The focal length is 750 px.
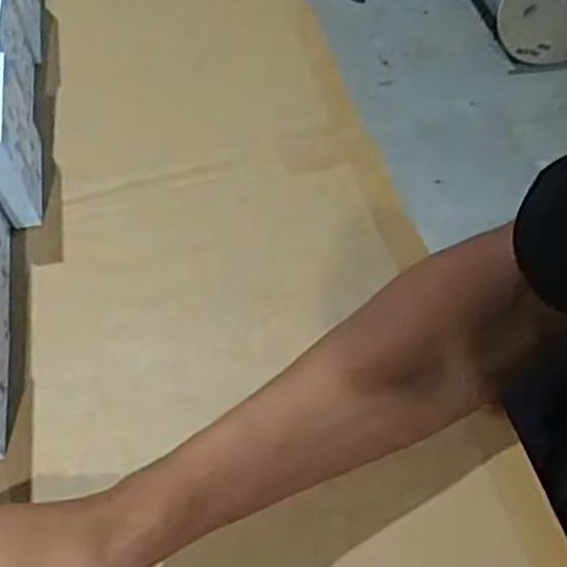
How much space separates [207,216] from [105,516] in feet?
0.851

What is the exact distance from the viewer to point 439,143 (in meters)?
1.553

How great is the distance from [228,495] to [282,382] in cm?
6.7

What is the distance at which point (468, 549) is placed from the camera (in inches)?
15.91

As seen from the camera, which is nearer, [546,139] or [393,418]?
[393,418]

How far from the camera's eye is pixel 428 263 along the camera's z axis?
41.5 centimetres

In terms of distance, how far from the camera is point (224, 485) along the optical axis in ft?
1.110

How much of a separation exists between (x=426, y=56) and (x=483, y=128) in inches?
9.57

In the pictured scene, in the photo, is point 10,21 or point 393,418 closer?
point 393,418

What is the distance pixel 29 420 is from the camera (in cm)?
44.6

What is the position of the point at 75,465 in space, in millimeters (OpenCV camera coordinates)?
(-121, 106, 432)

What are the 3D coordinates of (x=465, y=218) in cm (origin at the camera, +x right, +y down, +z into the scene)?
(35.4, -12.6, 145.6)

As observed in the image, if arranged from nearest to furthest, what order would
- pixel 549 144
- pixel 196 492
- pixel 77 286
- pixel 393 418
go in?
1. pixel 196 492
2. pixel 393 418
3. pixel 77 286
4. pixel 549 144

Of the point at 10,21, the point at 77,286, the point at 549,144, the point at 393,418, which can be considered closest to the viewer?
the point at 393,418

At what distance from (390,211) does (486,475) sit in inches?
7.52

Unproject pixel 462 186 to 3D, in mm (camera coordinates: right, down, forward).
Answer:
(357, -193, 1489)

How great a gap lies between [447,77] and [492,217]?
38.3 cm

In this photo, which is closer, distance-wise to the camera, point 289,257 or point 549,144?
point 289,257

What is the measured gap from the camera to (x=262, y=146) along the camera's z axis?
1.857 feet

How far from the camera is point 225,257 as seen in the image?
0.514 m

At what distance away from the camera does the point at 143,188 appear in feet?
1.800

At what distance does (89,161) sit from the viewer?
0.561m

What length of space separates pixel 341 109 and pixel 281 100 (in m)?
0.048
